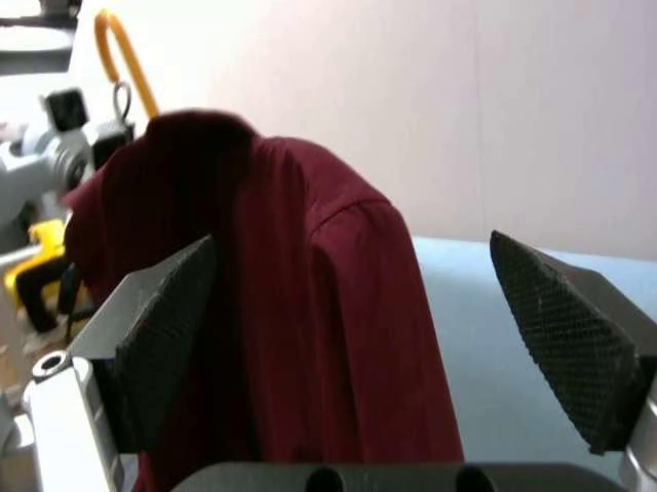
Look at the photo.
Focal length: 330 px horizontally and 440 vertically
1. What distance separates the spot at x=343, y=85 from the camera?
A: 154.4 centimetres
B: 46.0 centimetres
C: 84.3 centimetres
C: 84.3 centimetres
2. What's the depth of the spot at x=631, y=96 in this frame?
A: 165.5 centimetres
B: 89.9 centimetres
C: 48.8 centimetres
C: 48.8 centimetres
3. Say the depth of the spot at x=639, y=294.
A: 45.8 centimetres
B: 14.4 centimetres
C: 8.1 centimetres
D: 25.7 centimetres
A: 45.8 centimetres
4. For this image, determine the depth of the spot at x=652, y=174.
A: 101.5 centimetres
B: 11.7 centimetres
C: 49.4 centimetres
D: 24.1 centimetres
C: 49.4 centimetres
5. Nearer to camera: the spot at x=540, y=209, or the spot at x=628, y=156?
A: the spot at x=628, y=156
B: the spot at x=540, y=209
A: the spot at x=628, y=156
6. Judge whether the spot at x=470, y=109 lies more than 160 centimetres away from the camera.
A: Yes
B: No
B: No
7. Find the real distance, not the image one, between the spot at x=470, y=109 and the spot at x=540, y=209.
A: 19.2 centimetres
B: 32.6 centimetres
A: 19.2 centimetres
